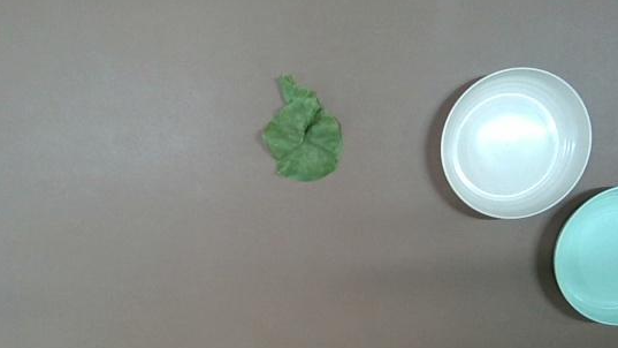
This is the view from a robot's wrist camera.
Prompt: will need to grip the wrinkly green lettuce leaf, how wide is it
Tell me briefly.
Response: It's about 10.1 centimetres across.

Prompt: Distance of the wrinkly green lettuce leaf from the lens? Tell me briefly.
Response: 60.2 centimetres from the camera.

